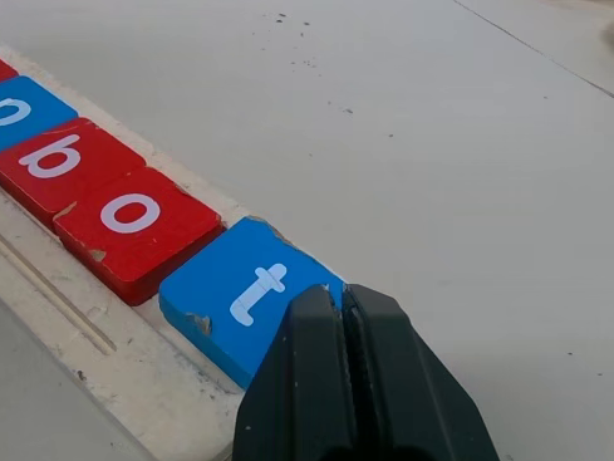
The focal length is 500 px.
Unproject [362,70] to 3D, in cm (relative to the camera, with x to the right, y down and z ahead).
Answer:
(2.1, -6.3, 19.8)

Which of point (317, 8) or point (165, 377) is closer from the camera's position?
point (165, 377)

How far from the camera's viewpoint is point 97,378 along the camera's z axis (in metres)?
0.099

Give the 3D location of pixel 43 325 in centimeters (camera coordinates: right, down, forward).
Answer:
(-5.9, 2.1, 10.6)

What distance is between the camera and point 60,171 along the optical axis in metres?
0.130

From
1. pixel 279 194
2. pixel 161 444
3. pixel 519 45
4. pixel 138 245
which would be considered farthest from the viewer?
pixel 519 45

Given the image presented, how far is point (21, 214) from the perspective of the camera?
0.416ft

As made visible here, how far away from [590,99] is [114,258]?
0.185 m

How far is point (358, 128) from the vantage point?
171 millimetres

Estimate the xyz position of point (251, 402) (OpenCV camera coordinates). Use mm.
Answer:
(-8, 24, 68)

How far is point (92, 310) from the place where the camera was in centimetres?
11.0

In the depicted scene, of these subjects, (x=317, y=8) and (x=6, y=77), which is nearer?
(x=6, y=77)

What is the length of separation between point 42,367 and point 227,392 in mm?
40

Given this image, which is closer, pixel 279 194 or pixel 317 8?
pixel 279 194

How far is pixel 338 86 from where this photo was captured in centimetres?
18.9

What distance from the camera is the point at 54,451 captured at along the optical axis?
8.9cm

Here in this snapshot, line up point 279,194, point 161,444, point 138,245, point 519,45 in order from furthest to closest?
point 519,45 > point 279,194 > point 138,245 > point 161,444

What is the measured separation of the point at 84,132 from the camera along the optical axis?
143 mm

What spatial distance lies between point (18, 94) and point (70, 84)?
0.024 meters

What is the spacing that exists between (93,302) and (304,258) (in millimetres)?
50

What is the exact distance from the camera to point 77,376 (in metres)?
0.099

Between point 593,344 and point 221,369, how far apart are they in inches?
3.41

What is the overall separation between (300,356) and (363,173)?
9.3cm
